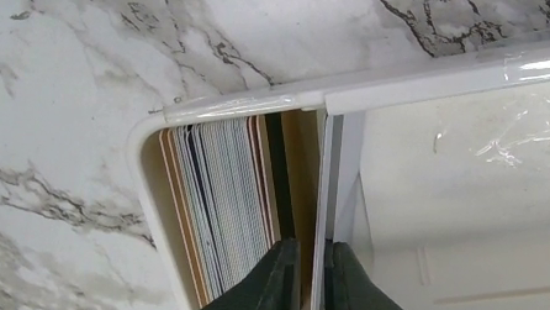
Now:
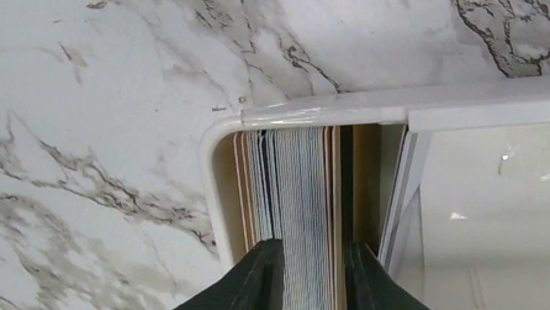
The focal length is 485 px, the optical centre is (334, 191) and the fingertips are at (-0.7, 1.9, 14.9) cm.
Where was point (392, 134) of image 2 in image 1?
[320, 119]
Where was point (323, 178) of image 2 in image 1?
[253, 168]
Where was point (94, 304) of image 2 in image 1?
out of view
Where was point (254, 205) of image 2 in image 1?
[189, 202]
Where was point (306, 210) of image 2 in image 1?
[240, 202]
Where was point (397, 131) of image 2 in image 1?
[322, 116]
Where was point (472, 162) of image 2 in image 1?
[408, 143]
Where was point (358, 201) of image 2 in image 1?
[295, 191]
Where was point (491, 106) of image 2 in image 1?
[408, 83]
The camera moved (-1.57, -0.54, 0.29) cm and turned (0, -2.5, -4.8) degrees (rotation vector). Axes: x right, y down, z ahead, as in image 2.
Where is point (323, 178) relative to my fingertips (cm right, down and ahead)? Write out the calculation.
Same point in image 1: (253, 168)
Lens distortion: small
With the camera's turn undone = (253, 168) rotated by (0, 2.5, 4.8) degrees = (277, 162)
Parallax in x = 277 - 323 = -46 px
Pixels from centre = 277 - 334 = -57 px
Depth = (focal length * move right - pixels from centre * move ahead) / parallax = (485 * (-1.57) - (-57) * 0.29) / (-46) = (-761.45 - (-16.53)) / (-46) = -744.92 / (-46) = 16.2 cm
Right of the camera = (x - centre x) * depth / focal length = (323 - 334) * 16.2 / 485 = -0.4 cm
Down from the camera = (y - centre y) * depth / focal length = (178 - 191) * 16.2 / 485 = -0.4 cm
Offset = (right, down, depth) - fingertips = (-0.4, -0.4, 16.2) - (-0.7, 1.9, 14.9) = (0.3, -2.3, 1.3) cm
Between the fingers? no
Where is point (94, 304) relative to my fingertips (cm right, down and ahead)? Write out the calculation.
Same point in image 1: out of view, so can't triangulate
Depth by eye ≈ 27.1 cm
Right of the camera ≈ -13.6 cm
Down from the camera ≈ 6.4 cm
Offset = (right, down, depth) - fingertips = (-13.6, 6.4, 27.1) - (-0.7, 1.9, 14.9) = (-12.9, 4.5, 12.2) cm
Between the fingers? no
